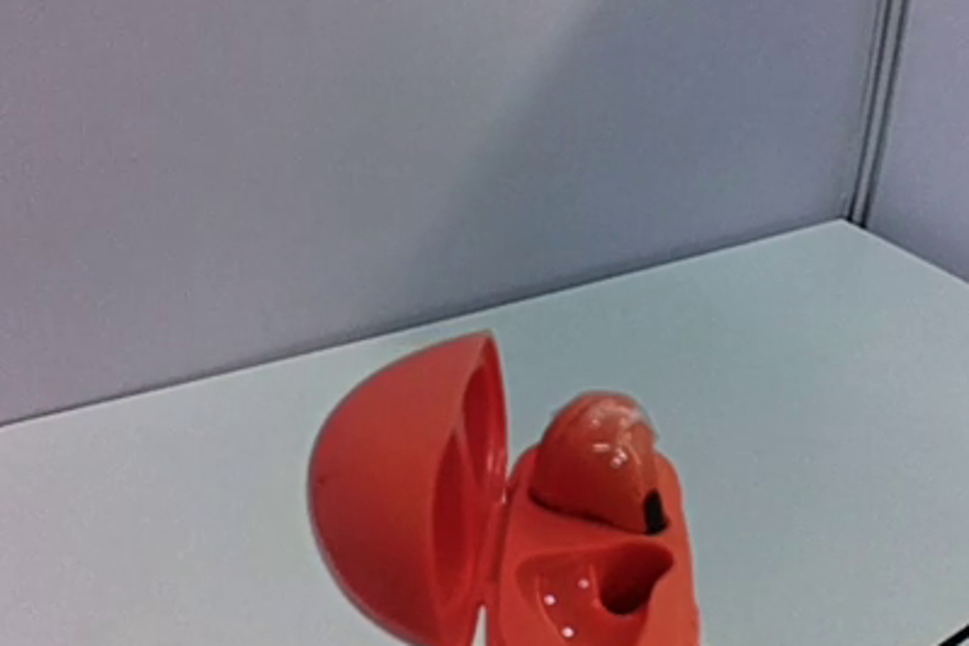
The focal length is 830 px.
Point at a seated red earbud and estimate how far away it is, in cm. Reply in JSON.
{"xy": [596, 457], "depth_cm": 8.7}
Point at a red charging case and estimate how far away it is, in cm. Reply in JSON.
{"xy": [601, 627], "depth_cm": 7.3}
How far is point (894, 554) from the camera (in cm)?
52.5
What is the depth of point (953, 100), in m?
0.959
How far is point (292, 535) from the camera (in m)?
0.507
